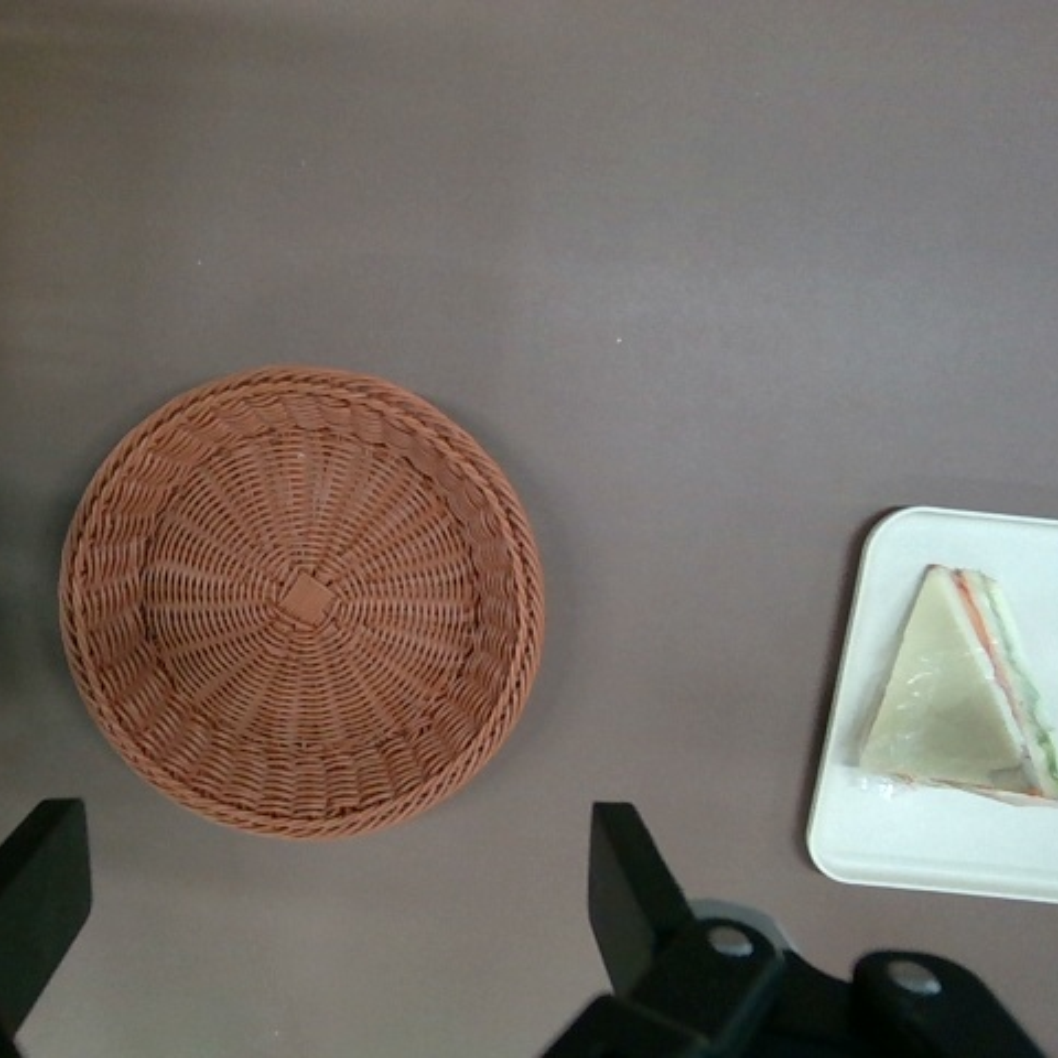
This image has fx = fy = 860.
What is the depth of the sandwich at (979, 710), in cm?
56.7
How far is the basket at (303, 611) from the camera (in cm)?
52.0
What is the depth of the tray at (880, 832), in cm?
60.5
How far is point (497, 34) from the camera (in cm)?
51.0
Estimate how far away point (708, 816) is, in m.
0.592
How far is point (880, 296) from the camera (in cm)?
53.1
